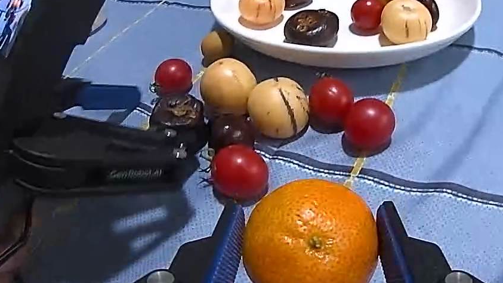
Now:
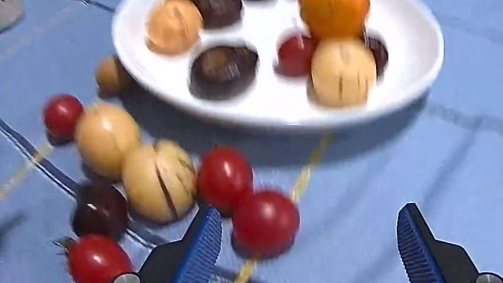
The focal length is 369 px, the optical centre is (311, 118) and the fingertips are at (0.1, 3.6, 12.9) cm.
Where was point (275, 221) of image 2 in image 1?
[378, 120]
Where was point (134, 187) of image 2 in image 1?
[262, 110]
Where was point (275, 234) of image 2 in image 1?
[380, 131]
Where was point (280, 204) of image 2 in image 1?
[380, 108]
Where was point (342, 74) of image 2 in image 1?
[407, 21]
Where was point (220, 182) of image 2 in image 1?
[329, 100]
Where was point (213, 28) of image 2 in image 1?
[291, 6]
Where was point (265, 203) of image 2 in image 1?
[368, 108]
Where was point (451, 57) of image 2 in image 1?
[488, 8]
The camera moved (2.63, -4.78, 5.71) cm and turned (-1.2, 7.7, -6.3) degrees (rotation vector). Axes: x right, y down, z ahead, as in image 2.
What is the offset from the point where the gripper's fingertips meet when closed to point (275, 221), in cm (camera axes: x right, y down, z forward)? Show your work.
Same point in image 1: (378, 120)
Lens distortion: small
With the camera's turn undone = (378, 120) rotated by (1.2, -7.7, 6.3) degrees = (328, 117)
Parallax in y = 117 - 221 = -104 px
Pixels from centre = 117 - 118 = -1 px
Depth = (focal length * move down - pixels from centre * move ahead) / parallax = (369 * (-4.78) - (-1) * 5.71) / (-104) = (-1763.82 - (-5.71)) / (-104) = -1758.11 / (-104) = 16.9 cm
Right of the camera: about -1.7 cm
Down from the camera: about 4.9 cm
Offset = (right, down, depth) - fingertips = (-1.7, 4.9, 16.9) - (0.1, 3.6, 12.9) = (-1.8, 1.3, 4.0) cm
Would the fingertips close on that exact spot? no
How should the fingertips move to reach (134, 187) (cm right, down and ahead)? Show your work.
Same point in image 1: (262, 110)
Lens distortion: too large to triangulate
Estimated depth: about 15.9 cm
Right of the camera: about -8.5 cm
Down from the camera: about 3.3 cm
Offset = (right, down, depth) - fingertips = (-8.5, 3.3, 15.9) - (0.1, 3.6, 12.9) = (-8.6, -0.3, 3.0) cm
Would the fingertips close on that exact spot? no
